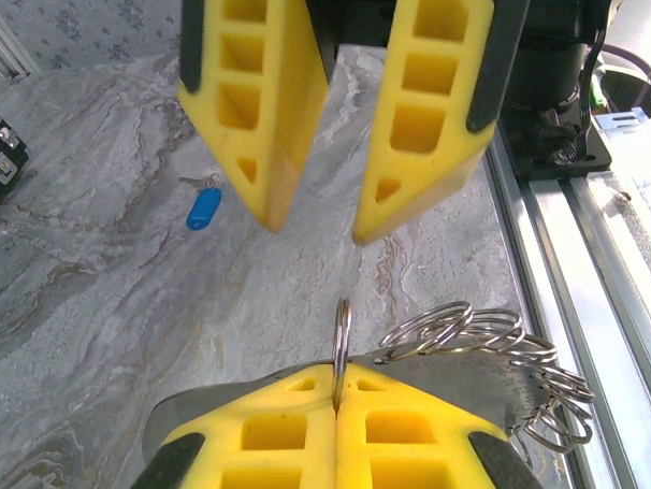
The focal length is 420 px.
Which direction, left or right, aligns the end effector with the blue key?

left

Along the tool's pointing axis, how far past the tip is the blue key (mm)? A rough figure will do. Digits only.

282

